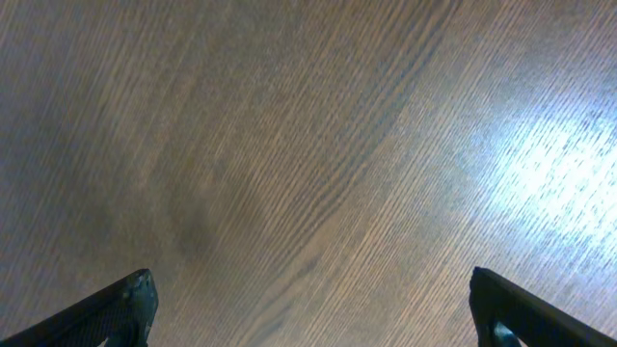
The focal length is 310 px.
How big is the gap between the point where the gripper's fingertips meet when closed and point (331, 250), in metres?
0.12

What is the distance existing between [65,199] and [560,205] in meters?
0.34

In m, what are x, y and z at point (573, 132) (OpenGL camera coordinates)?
(0.164, 0.024, -0.190)

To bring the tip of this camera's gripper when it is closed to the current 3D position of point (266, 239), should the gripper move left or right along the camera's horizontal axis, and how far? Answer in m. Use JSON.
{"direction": "left", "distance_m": 0.027}

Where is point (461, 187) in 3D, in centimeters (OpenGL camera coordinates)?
(10.0, -1.0, -20.0)

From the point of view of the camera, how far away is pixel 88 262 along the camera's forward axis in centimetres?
23.1

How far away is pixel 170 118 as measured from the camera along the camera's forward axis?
8.44 inches

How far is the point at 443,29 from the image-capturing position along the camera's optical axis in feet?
0.63

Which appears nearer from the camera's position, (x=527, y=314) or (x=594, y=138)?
(x=527, y=314)

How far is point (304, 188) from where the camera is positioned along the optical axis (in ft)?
0.69

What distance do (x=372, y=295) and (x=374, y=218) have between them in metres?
0.05

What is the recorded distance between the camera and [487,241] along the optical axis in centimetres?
20.1

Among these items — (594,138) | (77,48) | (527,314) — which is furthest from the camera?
(77,48)

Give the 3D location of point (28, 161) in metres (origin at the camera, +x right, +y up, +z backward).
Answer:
(-0.204, 0.008, -0.228)

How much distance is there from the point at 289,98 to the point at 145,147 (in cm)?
10.8

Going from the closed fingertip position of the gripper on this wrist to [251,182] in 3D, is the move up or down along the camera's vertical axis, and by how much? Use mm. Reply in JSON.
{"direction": "up", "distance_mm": 28}

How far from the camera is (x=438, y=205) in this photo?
202 mm

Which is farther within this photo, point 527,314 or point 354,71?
point 354,71

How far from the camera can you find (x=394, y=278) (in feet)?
0.69

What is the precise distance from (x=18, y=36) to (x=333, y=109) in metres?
0.23

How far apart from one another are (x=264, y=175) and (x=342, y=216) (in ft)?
0.19

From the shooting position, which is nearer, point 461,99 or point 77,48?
point 461,99

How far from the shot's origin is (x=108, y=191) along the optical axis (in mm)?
224

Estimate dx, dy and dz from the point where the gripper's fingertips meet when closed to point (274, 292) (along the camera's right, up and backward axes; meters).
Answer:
(-0.022, -0.049, -0.124)

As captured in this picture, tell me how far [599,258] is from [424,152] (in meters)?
0.13

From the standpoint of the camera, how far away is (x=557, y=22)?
18.5 centimetres

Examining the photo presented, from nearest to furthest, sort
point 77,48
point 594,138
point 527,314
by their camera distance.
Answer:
1. point 527,314
2. point 594,138
3. point 77,48
